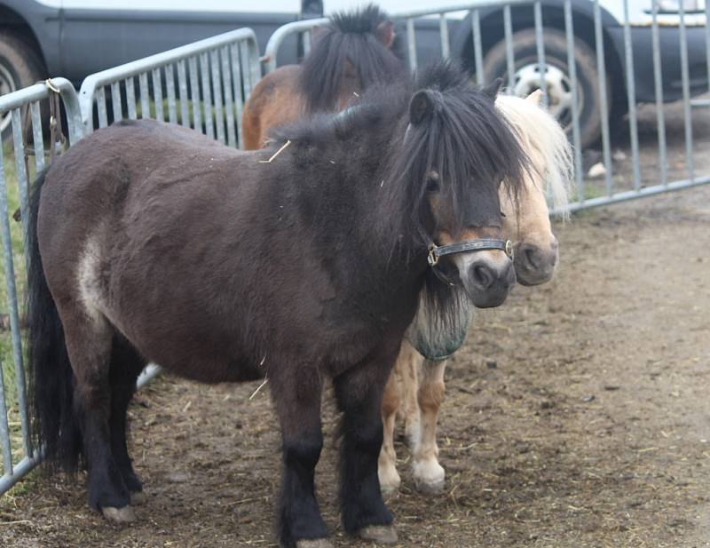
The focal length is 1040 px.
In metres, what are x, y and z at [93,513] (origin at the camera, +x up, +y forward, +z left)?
(-0.97, 4.24, 1.06)

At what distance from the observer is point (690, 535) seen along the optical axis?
12.6 ft

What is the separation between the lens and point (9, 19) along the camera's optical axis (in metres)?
9.52

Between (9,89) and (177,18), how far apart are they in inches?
68.4

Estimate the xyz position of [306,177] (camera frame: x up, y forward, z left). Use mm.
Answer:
(340, 3672, 170)

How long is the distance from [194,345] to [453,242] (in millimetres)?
1144

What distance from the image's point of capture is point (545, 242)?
12.2 ft

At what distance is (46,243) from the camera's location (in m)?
4.17

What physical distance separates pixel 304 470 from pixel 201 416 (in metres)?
1.76

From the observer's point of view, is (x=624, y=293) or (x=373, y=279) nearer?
(x=373, y=279)

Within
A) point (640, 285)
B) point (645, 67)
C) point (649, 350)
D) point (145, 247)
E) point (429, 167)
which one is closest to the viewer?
point (429, 167)

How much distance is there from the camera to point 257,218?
12.1 feet

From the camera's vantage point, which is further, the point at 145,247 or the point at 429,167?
the point at 145,247

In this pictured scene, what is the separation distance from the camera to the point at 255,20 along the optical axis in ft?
30.9

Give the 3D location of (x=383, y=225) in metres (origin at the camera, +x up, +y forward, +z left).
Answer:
(0.16, 3.42, -0.09)

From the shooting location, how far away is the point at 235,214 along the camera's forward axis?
12.3 ft

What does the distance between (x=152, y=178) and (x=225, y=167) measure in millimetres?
310

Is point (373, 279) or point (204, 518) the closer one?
point (373, 279)

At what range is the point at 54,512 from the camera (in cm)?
425

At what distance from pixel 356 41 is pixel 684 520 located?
2.92 metres

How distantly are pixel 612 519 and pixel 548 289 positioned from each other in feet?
10.9

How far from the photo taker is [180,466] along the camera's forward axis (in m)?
4.78

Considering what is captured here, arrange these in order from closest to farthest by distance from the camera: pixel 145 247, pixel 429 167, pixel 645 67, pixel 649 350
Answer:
pixel 429 167
pixel 145 247
pixel 649 350
pixel 645 67
